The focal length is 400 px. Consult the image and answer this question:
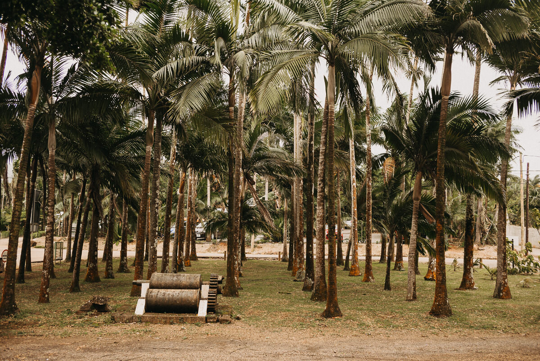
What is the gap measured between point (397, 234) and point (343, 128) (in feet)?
20.6

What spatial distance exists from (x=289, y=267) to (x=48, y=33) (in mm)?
20315

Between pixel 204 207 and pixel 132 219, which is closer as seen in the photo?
pixel 132 219

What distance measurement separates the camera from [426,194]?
15188 millimetres

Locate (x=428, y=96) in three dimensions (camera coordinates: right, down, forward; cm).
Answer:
(502, -267, 1285)

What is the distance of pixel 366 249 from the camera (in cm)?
1848

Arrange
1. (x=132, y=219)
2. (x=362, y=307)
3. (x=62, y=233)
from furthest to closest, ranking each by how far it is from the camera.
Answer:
(x=62, y=233) > (x=132, y=219) > (x=362, y=307)

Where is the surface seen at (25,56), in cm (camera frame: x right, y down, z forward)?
(-651, -329, 1078)

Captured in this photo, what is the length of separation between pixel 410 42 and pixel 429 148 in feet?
11.1

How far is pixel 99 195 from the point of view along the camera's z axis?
15.6m

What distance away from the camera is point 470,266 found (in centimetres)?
1608

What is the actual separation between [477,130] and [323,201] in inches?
217

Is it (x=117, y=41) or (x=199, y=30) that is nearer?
(x=117, y=41)

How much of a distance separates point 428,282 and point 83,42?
57.7 feet

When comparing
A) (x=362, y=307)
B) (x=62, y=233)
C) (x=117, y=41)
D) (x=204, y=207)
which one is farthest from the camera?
(x=62, y=233)

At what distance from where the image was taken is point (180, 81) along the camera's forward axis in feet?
43.9

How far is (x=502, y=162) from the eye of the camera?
45.7 feet

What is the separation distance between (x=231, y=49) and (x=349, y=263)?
70.3 ft

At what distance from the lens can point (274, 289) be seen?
15664 millimetres

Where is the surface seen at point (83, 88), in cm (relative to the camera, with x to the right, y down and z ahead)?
(-563, -278, 1223)

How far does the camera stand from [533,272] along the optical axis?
23688mm

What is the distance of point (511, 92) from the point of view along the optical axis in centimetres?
1334
